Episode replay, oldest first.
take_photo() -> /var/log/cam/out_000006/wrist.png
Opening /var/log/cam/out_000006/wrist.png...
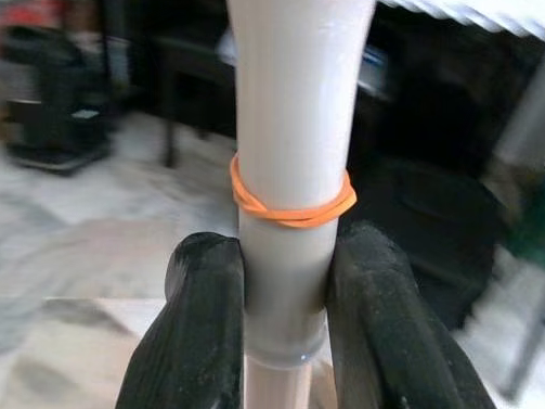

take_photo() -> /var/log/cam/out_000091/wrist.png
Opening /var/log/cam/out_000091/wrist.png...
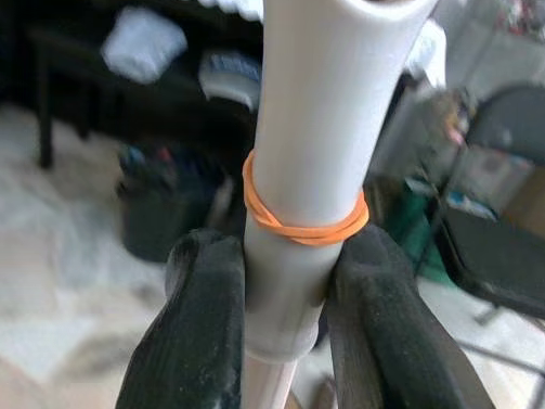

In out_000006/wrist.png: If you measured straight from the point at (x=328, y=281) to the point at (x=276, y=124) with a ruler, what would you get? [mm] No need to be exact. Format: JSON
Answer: {"value_mm": 39}
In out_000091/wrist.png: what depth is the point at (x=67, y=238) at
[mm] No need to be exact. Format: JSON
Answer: {"value_mm": 1158}
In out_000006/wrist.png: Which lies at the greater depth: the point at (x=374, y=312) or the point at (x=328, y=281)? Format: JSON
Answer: {"value": "point at (x=328, y=281)"}
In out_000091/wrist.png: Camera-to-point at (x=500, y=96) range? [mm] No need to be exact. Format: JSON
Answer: {"value_mm": 1046}
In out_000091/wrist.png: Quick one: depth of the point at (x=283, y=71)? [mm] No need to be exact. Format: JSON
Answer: {"value_mm": 67}
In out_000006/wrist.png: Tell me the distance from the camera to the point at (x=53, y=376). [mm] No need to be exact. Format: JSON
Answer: {"value_mm": 837}
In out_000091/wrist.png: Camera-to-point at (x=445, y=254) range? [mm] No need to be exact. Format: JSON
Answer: {"value_mm": 1004}
